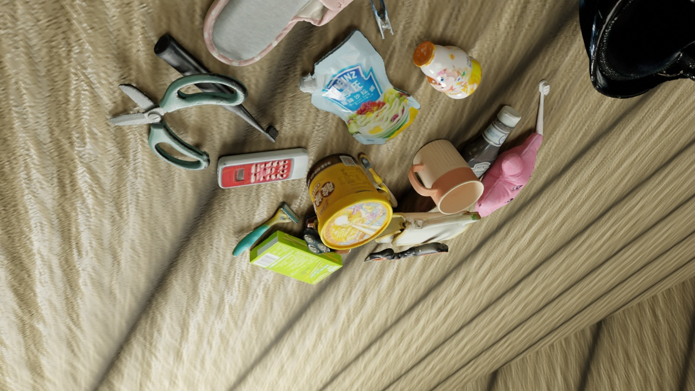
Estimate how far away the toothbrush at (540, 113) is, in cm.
90.9
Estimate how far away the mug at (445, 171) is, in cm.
85.0
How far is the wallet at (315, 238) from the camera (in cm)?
93.3
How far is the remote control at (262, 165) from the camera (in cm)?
74.0
